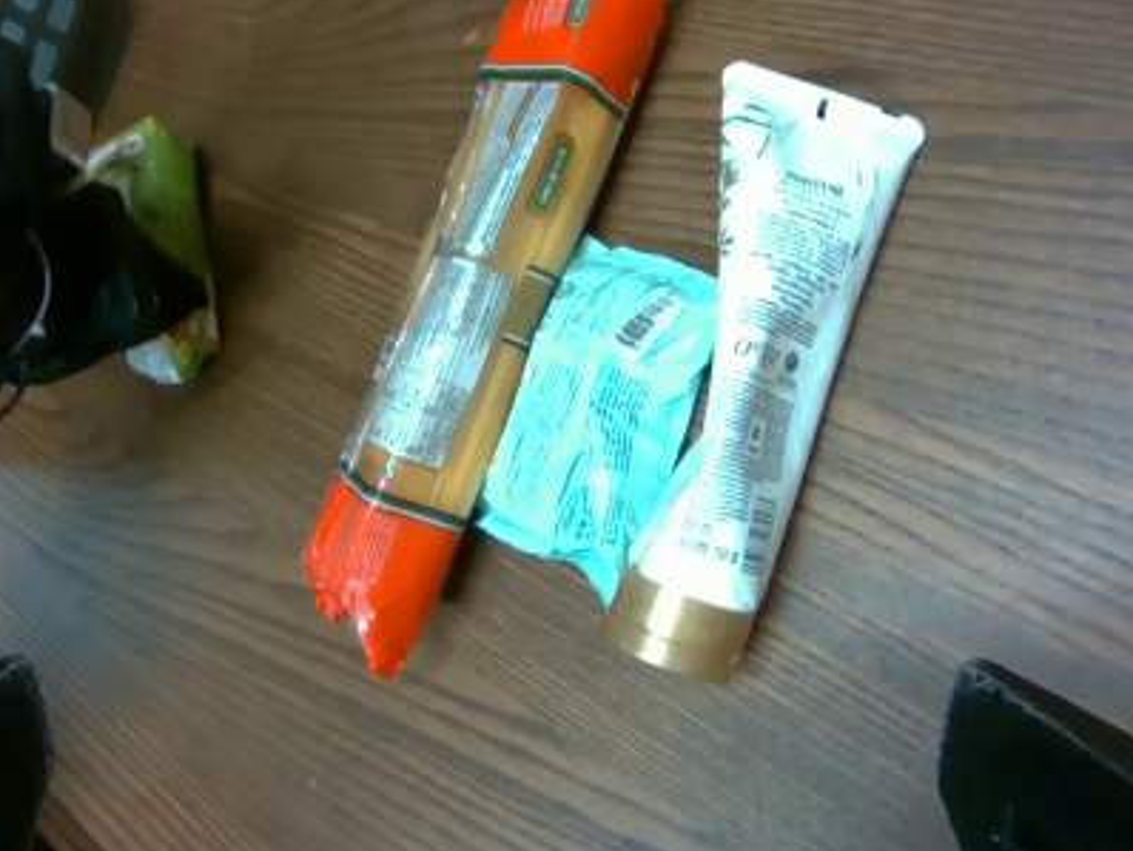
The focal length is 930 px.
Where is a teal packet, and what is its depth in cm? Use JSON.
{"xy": [622, 348], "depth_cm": 34.8}
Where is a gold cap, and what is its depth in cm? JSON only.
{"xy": [673, 630], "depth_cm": 30.3}
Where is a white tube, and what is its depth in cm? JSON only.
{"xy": [818, 152], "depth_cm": 31.6}
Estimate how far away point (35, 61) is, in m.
0.545
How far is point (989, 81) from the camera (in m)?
0.329
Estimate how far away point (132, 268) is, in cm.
39.6
